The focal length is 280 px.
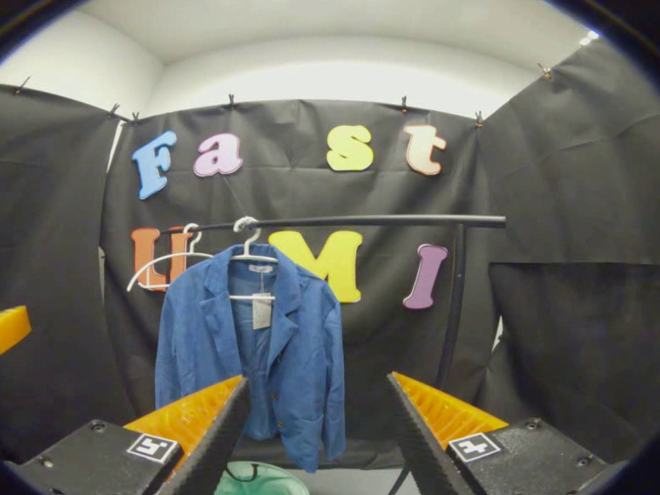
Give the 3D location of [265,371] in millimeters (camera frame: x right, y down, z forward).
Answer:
(-155, 336, 580)

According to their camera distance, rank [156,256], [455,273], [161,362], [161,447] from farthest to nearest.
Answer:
[156,256], [161,362], [455,273], [161,447]

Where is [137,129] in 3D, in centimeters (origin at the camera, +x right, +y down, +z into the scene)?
(-96.7, -73.4, 101.4)

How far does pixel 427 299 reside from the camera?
1018 mm

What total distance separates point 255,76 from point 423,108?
1.001 meters

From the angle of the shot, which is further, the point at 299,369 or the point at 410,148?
the point at 410,148

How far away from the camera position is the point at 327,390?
567 mm

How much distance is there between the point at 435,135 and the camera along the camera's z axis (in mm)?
1097

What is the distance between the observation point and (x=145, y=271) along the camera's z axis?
0.952 metres

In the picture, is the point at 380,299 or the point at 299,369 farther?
the point at 380,299

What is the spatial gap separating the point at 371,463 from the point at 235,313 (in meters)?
1.288

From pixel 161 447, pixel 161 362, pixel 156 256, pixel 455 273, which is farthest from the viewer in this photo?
pixel 156 256

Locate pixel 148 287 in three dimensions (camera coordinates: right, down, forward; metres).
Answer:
(-0.752, 0.171, 0.936)

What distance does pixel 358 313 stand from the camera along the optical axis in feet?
3.284

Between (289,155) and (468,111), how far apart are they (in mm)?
1013

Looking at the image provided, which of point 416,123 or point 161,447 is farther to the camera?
point 416,123

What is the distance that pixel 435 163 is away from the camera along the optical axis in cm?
108.4

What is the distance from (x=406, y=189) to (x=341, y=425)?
981 millimetres

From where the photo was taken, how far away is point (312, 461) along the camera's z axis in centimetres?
51.1

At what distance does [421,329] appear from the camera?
1035mm

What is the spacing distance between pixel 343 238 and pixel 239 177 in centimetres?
51.1

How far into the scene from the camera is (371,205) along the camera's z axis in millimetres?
1072

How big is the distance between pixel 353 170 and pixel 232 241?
0.584 meters
